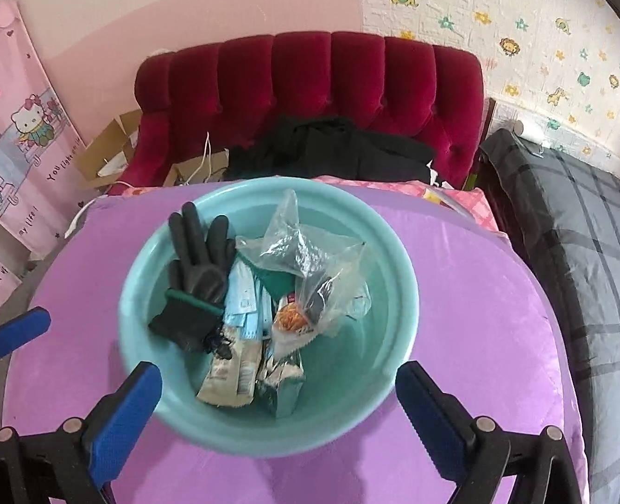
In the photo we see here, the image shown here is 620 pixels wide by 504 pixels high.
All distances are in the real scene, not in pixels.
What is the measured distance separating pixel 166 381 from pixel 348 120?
78.5 cm

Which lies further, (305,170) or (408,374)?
(305,170)

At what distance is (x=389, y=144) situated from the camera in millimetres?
832

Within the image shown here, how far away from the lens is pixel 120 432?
0.207ft

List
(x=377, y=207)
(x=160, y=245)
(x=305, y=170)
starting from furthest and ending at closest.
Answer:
1. (x=305, y=170)
2. (x=377, y=207)
3. (x=160, y=245)

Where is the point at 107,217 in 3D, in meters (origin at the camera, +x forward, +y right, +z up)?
(0.409, -0.354, 0.070)

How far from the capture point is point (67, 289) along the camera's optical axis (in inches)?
12.94

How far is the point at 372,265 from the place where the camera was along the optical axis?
0.889 feet

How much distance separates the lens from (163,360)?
230 mm

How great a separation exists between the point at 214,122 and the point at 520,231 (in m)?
1.135

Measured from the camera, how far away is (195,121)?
0.876 meters

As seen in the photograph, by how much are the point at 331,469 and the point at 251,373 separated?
12.6cm

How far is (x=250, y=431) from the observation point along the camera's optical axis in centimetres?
17.8

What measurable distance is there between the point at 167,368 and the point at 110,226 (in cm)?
30.7

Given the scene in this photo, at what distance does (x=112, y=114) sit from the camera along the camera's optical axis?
39.76 inches

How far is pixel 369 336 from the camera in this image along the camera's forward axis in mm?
267

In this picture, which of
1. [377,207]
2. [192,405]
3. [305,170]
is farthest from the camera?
[305,170]

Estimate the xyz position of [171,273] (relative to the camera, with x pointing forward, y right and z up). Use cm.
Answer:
(24.4, -12.9, -1.8)

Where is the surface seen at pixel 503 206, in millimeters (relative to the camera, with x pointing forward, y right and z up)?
(921, 761, 196)

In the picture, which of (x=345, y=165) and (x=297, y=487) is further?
(x=345, y=165)

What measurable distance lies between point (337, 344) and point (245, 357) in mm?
96

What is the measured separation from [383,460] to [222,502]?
169 millimetres

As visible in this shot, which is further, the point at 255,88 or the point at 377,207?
the point at 255,88
